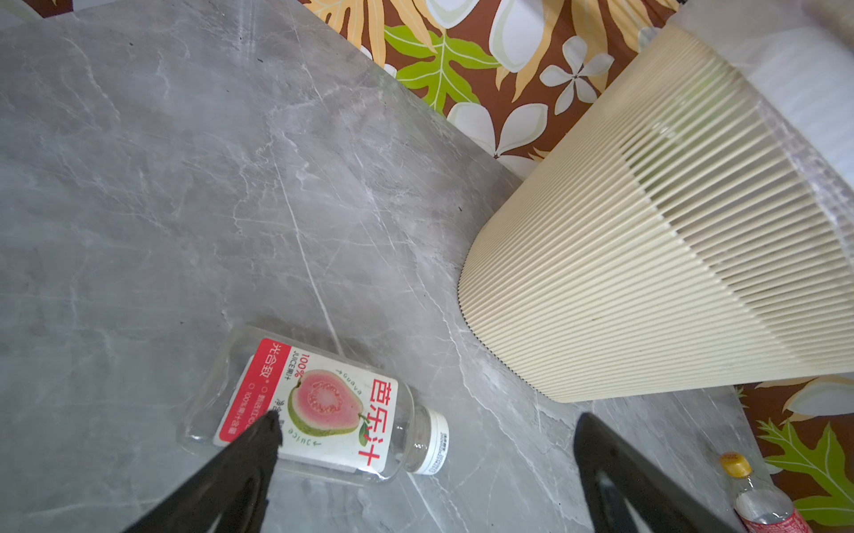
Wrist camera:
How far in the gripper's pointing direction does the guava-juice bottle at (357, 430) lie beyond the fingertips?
55 millimeters

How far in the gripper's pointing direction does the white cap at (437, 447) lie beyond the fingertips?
67 millimeters

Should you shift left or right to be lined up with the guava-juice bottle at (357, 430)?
Left

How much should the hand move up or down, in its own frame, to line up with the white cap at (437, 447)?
Down: 109 millimeters

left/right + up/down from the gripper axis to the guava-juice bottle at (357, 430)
Left: 41 millimeters, down: 77 millimeters

